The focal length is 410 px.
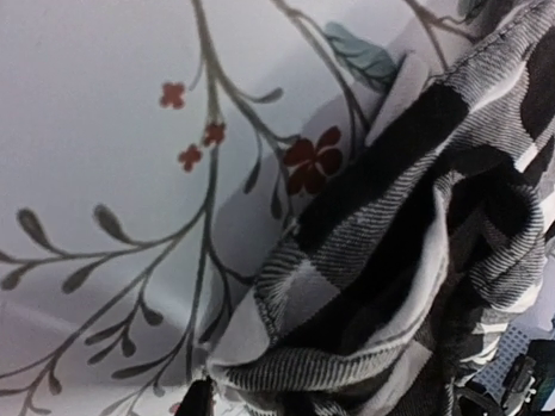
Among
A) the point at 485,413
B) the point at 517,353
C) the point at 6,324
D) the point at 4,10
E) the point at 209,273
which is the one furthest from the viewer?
the point at 517,353

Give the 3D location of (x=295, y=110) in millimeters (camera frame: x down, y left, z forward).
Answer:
(-17, -3, 69)

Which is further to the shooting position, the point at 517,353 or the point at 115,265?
the point at 517,353

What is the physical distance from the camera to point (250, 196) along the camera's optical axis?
73 mm

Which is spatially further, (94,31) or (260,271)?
(260,271)

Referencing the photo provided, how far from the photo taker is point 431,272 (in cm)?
8.6

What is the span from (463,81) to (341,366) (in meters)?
0.07

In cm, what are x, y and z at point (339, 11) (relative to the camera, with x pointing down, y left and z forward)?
(-3.3, -1.1, 6.2)

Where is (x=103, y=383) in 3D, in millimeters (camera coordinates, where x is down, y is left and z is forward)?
(38, 37, 76)

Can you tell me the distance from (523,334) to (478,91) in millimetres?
748

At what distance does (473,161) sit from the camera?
3.73 inches

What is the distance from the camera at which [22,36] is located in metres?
0.04

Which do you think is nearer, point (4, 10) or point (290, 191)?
point (4, 10)

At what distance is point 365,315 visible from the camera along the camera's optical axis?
90 mm

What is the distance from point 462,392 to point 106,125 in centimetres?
59.3

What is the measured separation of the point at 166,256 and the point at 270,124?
0.094 ft

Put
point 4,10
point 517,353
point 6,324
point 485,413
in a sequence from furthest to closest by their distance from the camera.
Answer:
point 517,353 > point 485,413 > point 6,324 > point 4,10

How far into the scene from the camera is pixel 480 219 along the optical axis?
113mm

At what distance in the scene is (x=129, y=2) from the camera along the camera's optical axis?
4.2cm

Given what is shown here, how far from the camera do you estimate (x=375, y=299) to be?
91 millimetres

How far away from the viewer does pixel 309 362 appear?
0.08 m

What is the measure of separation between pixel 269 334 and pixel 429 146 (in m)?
0.05

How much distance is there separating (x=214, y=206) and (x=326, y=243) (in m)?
0.02
